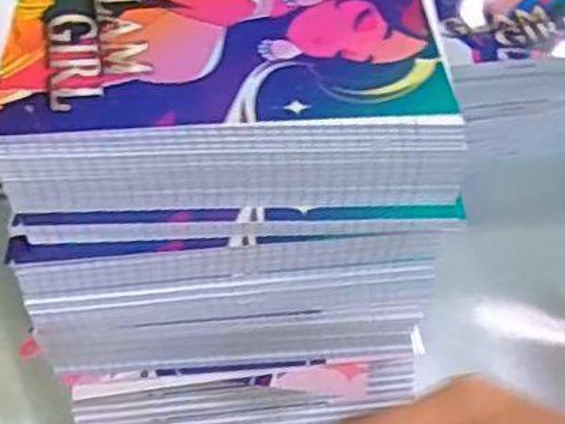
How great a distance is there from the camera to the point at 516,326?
0.548m

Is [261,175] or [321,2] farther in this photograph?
[321,2]

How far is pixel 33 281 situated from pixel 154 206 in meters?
0.068

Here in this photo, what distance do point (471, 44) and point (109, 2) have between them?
0.950 ft

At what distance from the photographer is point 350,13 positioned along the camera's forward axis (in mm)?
400

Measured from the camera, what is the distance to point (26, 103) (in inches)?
13.89

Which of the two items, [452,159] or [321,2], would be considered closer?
[452,159]

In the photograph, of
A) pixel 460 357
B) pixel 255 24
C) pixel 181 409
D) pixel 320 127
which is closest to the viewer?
pixel 320 127

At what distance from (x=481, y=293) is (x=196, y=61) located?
0.285 m

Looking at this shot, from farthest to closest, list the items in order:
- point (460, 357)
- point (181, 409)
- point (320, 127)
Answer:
point (460, 357) > point (181, 409) > point (320, 127)

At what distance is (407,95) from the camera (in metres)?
0.353

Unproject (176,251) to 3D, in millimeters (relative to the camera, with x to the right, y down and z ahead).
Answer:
(-48, 18, 383)

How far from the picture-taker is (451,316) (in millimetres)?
552

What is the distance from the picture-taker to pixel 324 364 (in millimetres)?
457

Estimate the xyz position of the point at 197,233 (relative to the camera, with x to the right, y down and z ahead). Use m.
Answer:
(-0.037, 0.010, 0.371)

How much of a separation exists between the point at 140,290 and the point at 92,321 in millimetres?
33

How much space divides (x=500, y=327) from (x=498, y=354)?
22 mm

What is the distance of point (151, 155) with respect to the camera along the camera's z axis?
34.8 cm

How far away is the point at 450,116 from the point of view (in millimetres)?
341

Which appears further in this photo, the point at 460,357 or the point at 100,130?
the point at 460,357

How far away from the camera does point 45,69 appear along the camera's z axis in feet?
1.215

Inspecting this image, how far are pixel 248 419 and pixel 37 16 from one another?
247 millimetres

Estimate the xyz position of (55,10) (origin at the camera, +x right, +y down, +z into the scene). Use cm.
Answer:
(-10.8, -9.6, 40.7)
